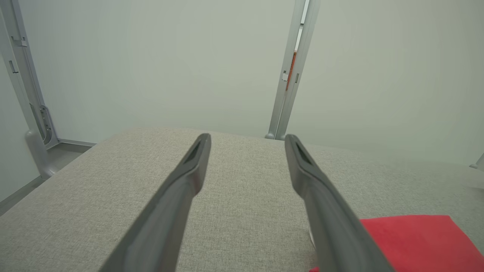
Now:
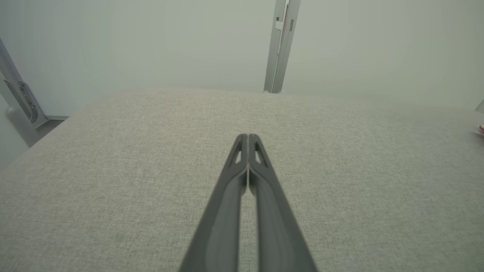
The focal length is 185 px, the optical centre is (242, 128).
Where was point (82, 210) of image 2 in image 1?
[97, 252]
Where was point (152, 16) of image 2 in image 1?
[173, 62]
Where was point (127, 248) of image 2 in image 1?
out of view
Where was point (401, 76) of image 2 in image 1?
[400, 129]
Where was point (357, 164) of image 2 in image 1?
hidden
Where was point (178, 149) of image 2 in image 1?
hidden
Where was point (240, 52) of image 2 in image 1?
[249, 97]
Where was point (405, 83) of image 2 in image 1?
[404, 135]
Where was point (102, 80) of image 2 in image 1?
[118, 111]
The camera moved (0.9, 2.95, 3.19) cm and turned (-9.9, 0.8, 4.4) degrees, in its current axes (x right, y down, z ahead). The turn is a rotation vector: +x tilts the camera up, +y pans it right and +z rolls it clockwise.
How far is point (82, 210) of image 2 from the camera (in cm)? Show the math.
Same point in image 1: (97, 252)
Lens distortion: too large to triangulate
Estimated depth: about 17.9 cm
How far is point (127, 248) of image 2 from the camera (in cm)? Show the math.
Same point in image 1: out of view, so can't triangulate
Estimated depth: about 15.7 cm
